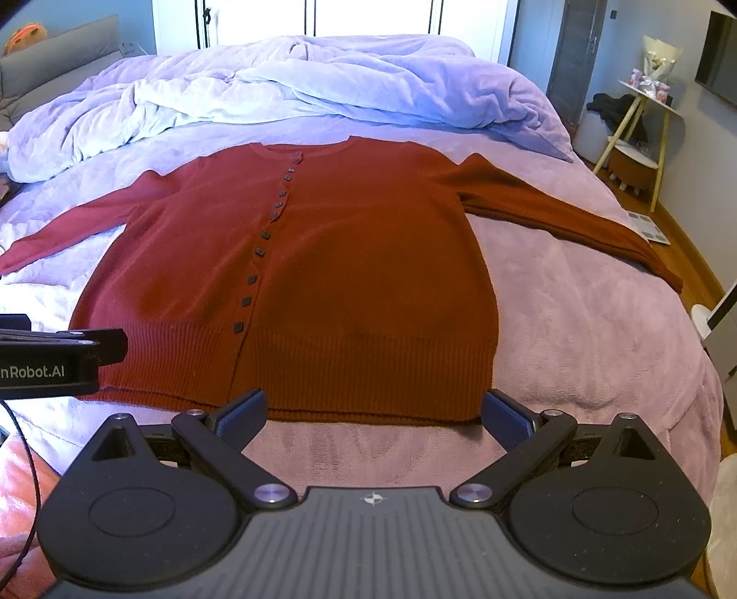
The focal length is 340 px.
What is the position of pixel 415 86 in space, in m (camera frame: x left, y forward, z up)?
(-0.086, 0.612, 0.471)

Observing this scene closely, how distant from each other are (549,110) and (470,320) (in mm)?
641

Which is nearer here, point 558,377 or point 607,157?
point 558,377

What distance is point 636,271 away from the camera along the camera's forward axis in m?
0.37

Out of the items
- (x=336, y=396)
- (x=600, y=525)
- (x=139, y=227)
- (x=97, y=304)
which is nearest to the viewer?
(x=600, y=525)

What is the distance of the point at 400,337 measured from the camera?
29.1 centimetres

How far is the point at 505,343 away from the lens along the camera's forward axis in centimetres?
28.8

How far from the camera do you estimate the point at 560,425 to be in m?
0.08

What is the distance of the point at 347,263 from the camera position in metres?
0.34

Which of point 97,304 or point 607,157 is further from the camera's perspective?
point 607,157

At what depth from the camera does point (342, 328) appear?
11.67 inches

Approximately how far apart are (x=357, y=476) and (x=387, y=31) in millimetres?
2369

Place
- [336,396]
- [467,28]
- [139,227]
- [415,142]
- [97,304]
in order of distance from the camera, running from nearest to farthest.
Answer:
[336,396]
[97,304]
[139,227]
[415,142]
[467,28]

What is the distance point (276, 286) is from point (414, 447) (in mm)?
192

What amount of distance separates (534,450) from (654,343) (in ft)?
1.18

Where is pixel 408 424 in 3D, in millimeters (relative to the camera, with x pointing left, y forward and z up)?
(-26, 254, -87)

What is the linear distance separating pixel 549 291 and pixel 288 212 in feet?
1.05

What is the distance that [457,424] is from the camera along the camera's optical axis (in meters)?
0.26

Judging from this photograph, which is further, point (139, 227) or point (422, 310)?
point (139, 227)

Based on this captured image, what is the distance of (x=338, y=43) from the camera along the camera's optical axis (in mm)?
1028

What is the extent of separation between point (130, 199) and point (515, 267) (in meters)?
0.58

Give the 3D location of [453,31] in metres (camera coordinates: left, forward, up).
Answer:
(-0.502, 1.606, 1.770)

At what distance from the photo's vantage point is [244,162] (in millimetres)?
509
